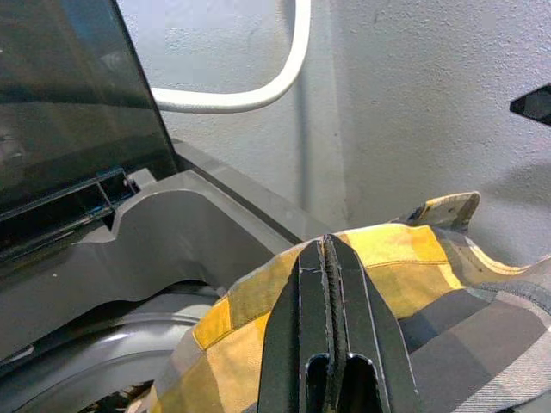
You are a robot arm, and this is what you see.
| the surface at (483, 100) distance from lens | 457 mm |
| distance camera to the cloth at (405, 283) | 131 mm |
